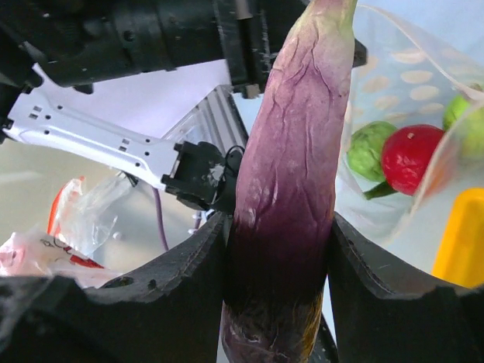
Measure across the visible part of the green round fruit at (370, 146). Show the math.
Physical size ≈ 6.9 cm
Edges: (363, 177), (376, 121)
Apparent size = √((376 − 363)² + (177 − 121)²) = 57 px
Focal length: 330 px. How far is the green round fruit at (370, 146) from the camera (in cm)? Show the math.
Distance = focal length × physical size / apparent size = 330 × 6.9 / 57 = 39.9 cm
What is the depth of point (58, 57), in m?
0.18
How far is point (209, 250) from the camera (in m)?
0.10
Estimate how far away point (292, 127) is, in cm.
10.8
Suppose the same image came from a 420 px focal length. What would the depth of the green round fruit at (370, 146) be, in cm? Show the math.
Distance = focal length × physical size / apparent size = 420 × 6.9 / 57 = 50.8 cm
